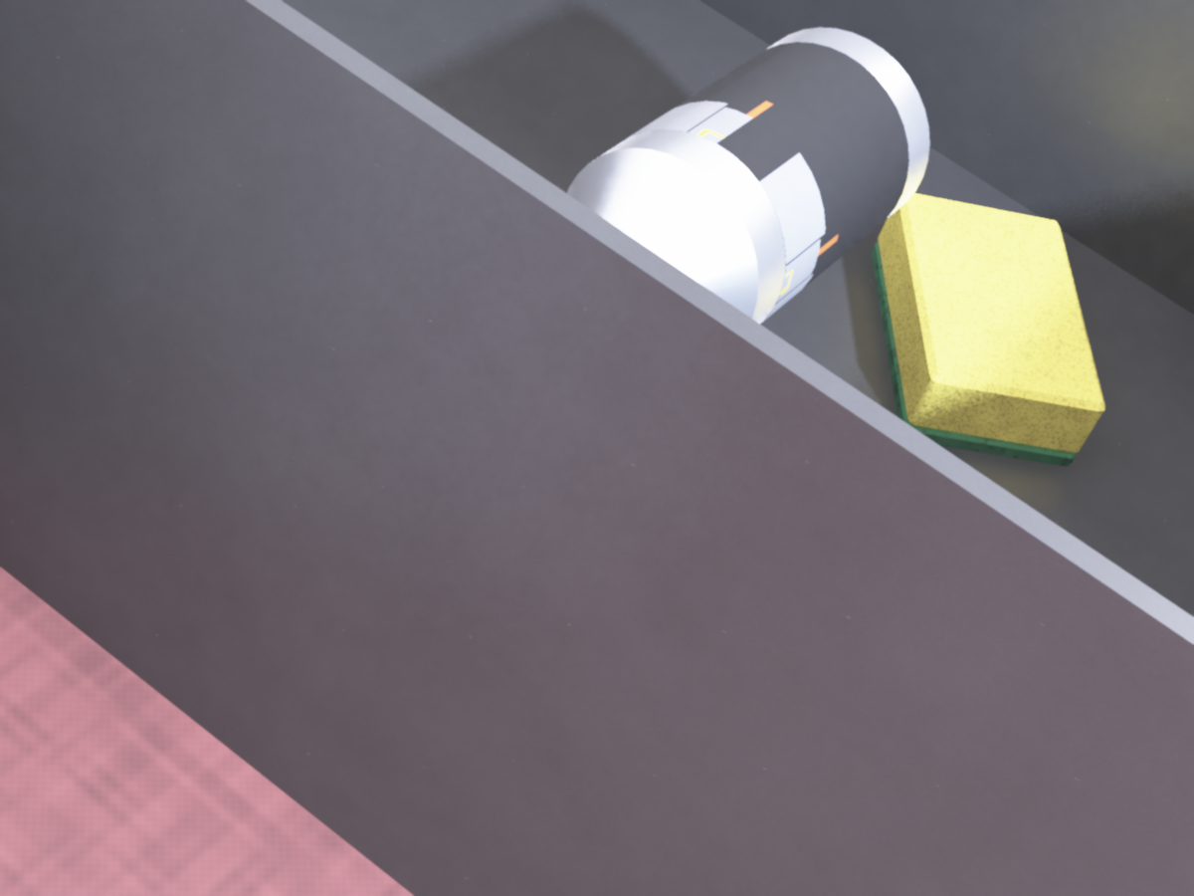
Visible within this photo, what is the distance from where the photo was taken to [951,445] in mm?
712

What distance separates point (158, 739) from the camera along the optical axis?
563 mm

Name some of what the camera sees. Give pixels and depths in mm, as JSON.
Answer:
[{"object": "bottle", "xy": [769, 168], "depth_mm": 607}]

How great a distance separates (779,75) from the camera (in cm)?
64.3

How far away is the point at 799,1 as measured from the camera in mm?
827

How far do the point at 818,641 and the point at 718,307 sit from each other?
7.1cm

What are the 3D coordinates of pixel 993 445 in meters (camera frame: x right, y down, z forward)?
(0.131, -0.001, 0.712)

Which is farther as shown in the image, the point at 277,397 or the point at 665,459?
the point at 277,397

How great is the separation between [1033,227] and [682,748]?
1.167 feet

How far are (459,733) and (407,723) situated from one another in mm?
16

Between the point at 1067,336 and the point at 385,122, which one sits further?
the point at 1067,336

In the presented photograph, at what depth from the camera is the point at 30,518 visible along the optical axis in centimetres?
56.5

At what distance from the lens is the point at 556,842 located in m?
0.503

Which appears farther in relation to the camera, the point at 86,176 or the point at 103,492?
the point at 103,492

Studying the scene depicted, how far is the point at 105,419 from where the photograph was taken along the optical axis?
1.711 ft

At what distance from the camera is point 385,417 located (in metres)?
0.460

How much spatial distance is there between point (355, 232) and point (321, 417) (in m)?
0.053

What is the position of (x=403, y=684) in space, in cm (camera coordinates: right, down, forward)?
(-4.5, 5.5, 50.6)
